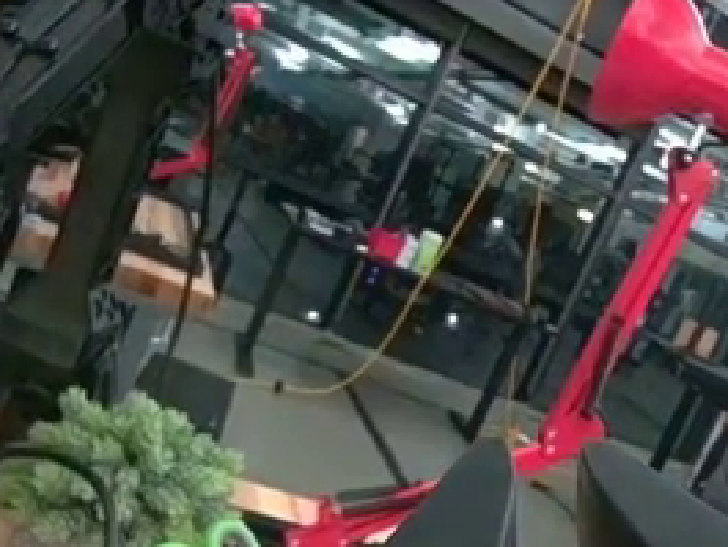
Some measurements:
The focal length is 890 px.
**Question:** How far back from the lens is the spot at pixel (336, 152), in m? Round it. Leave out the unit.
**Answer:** 4.82

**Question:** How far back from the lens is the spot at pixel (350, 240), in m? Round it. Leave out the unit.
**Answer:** 4.67

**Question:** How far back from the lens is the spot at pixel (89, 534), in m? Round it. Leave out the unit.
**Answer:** 0.56

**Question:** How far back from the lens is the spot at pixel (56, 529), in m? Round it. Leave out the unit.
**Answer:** 0.56

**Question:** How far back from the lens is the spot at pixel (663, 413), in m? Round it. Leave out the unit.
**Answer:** 4.57

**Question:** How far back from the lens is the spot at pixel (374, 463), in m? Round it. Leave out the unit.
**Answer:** 3.89

